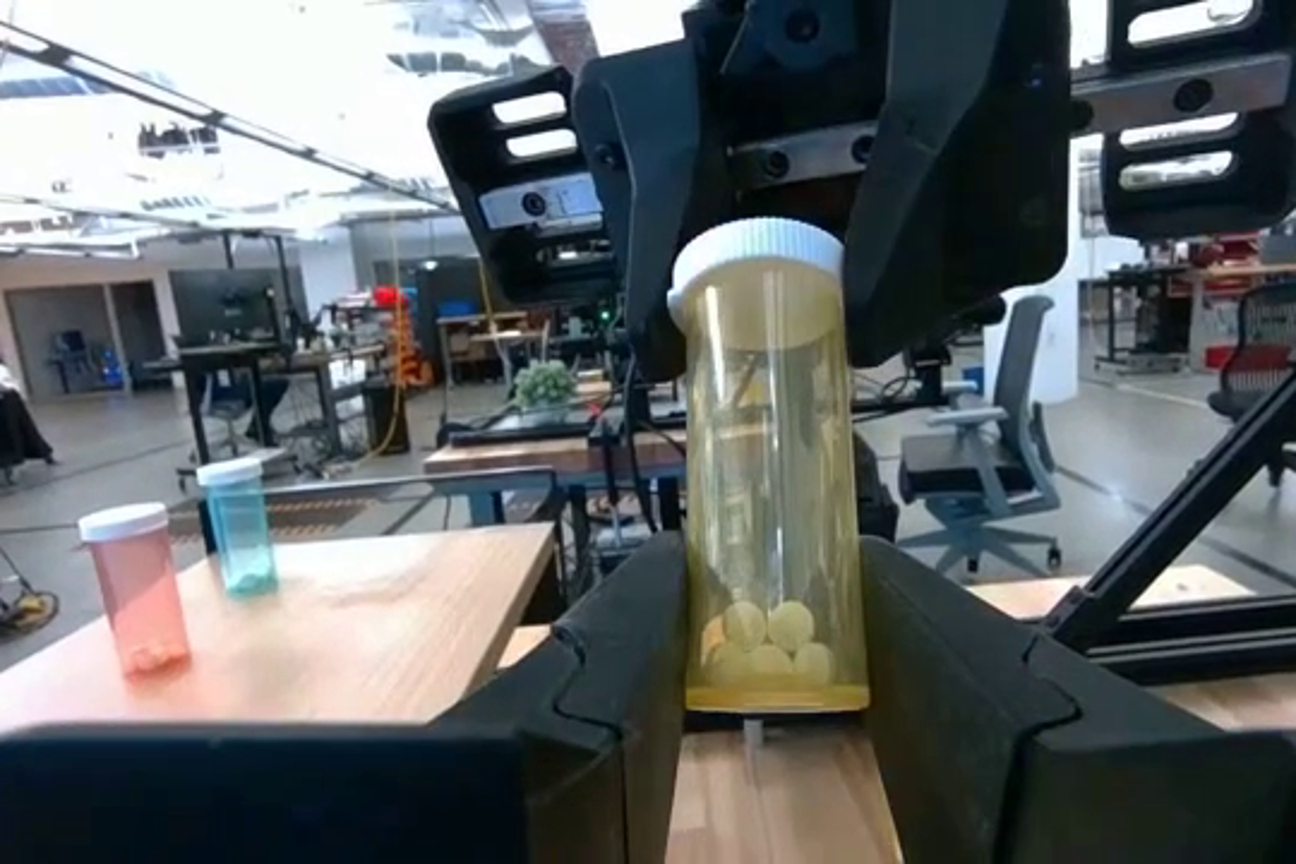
### Judging by the image, how wide do you think the bottle at column 757, row 298 is?
(A) 23 mm
(B) 55 mm
(C) 36 mm
(D) 85 mm
A

### Determine the length of the bottle at column 757, row 298.
(A) 69 mm
(B) 40 mm
A

### Tell me the distance between the cap at column 133, row 519 and the bottle at column 757, row 298.
(A) 276 mm
(B) 584 mm
A

### Could you figure out which of the cap at column 133, row 519 and the bottle at column 757, row 298 is farther away?
(A) the bottle
(B) the cap
B

